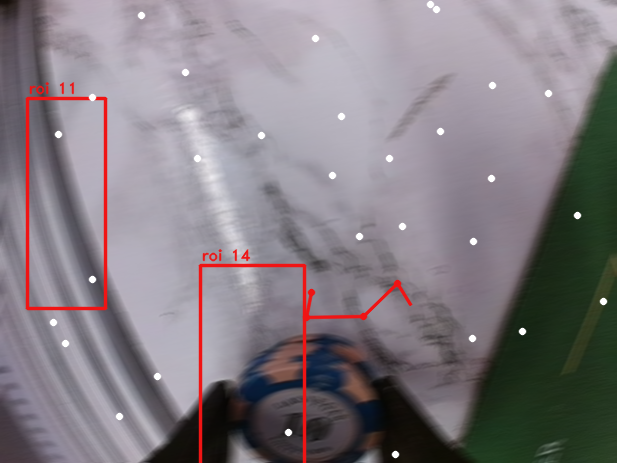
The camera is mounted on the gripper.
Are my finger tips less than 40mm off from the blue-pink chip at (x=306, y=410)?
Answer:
yes
